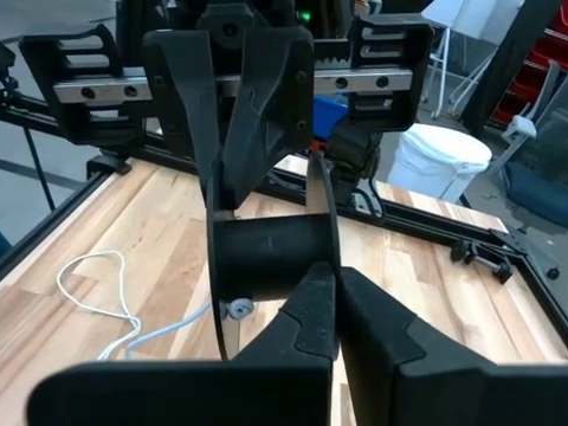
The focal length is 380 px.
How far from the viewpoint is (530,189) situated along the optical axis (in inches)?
71.63

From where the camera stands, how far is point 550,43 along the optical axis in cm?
345.1

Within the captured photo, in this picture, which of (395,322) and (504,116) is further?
(504,116)

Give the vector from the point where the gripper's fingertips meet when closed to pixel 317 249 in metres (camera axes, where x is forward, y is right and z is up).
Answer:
(0.009, -0.005, 0.008)

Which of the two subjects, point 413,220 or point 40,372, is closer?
point 40,372

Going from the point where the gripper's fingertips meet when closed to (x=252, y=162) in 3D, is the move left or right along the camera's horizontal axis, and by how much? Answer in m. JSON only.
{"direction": "left", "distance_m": 0.026}

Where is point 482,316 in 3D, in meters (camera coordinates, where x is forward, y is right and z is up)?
(0.545, 0.290, -0.151)

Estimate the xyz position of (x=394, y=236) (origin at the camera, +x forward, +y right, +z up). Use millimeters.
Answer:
(663, 194, -40)

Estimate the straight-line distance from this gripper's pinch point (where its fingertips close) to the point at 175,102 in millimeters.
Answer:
109

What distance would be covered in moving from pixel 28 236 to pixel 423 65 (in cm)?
46.3

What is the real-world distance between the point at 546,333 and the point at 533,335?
32mm

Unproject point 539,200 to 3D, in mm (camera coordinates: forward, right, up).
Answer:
(1767, 1218, 60)

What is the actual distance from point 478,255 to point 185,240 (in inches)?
19.13

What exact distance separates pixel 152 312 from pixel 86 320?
2.40 inches

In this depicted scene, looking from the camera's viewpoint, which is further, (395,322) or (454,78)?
(454,78)

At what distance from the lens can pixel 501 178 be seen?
2043 millimetres

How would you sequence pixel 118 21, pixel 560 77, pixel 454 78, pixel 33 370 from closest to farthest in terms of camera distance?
pixel 33 370, pixel 118 21, pixel 560 77, pixel 454 78

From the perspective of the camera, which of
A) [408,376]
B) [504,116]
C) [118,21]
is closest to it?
[408,376]

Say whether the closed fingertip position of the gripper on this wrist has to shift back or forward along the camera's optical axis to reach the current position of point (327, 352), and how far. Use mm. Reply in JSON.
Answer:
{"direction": "back", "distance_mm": 48}

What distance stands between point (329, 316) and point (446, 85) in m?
5.22

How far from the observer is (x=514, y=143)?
2006 mm

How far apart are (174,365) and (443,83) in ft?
16.50

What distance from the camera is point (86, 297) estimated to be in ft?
1.33

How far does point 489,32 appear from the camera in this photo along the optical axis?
13.131ft

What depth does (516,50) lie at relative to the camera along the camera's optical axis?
3.45 meters

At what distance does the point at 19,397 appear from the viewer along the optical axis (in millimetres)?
314

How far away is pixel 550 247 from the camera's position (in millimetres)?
2472
